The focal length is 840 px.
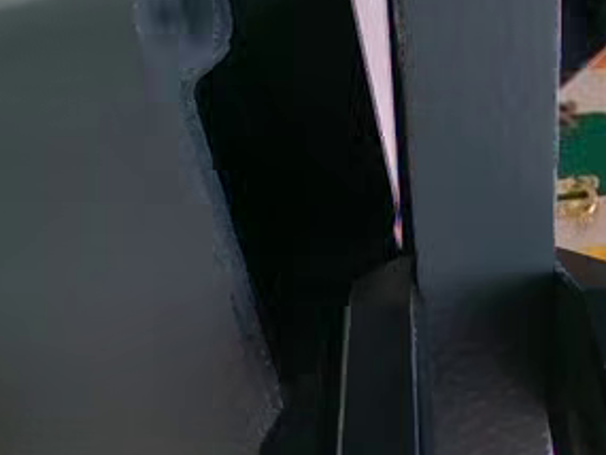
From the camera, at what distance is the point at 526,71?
3.15 inches

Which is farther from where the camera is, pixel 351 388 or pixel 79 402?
pixel 79 402

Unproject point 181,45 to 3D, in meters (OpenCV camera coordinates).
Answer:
(-0.013, -0.019, 0.088)

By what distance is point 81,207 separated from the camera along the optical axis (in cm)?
9.2

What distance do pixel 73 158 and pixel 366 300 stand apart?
0.04 m

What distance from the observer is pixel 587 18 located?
0.12 m

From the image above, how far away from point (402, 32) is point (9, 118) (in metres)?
0.04

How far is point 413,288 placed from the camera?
0.290ft

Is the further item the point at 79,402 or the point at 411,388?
the point at 79,402

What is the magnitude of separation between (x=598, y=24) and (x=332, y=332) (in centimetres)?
6.6

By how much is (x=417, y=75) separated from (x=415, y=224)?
1.5 centimetres

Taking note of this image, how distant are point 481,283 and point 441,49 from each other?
2.4cm

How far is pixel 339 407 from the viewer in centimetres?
7.0

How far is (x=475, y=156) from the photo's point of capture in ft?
0.27

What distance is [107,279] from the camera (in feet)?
0.31

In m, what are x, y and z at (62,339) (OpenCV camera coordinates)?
(-0.028, 0.013, 0.100)

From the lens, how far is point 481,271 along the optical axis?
3.38 inches

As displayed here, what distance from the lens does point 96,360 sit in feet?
0.33

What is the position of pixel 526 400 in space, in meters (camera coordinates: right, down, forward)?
(0.025, 0.019, 0.091)
